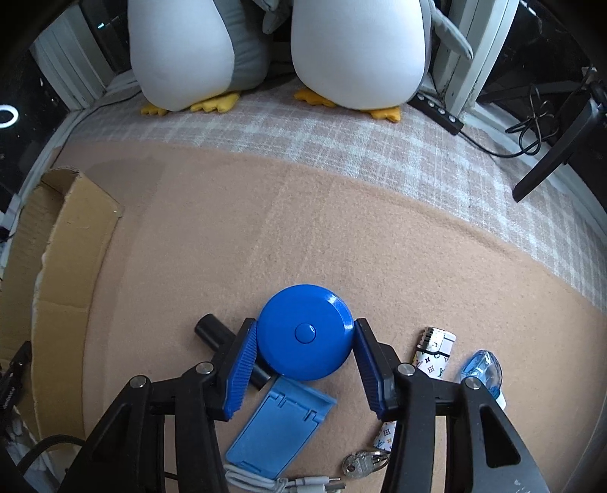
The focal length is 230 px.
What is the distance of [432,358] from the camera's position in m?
0.11

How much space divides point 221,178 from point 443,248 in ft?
0.57

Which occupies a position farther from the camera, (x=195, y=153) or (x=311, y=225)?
(x=195, y=153)

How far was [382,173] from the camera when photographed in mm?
164

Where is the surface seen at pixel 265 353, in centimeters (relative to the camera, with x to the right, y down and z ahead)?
(-2.0, 4.6, 11.1)

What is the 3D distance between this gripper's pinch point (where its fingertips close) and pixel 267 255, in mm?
51

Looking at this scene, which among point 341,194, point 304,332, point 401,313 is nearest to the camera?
point 304,332

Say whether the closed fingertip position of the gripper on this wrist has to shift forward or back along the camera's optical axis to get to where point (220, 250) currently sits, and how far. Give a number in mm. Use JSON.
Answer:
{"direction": "forward", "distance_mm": 20}

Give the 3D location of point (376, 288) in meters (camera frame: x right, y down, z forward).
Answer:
(0.044, 0.015, 0.138)

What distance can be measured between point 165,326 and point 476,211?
25.2 cm

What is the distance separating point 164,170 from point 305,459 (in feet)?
0.83

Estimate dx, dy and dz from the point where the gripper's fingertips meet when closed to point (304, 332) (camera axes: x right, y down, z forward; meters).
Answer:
(-0.001, -0.003, -0.018)

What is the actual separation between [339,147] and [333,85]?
58 mm

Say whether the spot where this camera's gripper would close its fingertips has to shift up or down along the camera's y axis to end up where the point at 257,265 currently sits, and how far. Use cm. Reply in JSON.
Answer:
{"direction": "up", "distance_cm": 3.5}

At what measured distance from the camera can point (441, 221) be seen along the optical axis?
0.15 meters

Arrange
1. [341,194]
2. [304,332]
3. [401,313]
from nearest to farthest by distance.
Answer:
[304,332] → [401,313] → [341,194]

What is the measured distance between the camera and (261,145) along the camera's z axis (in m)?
0.18

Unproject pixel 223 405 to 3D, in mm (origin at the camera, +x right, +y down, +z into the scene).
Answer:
(-26, 45, 61)

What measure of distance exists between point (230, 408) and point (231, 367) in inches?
0.62

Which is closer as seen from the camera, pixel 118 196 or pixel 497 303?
pixel 497 303

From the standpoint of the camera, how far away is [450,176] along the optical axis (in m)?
0.16

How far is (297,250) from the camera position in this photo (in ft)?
0.48

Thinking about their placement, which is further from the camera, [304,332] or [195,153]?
[195,153]

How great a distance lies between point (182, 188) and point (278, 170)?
0.266ft

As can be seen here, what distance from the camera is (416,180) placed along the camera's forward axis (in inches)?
6.36

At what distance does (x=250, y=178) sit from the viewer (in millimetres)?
164

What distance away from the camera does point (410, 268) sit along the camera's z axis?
14.0 cm
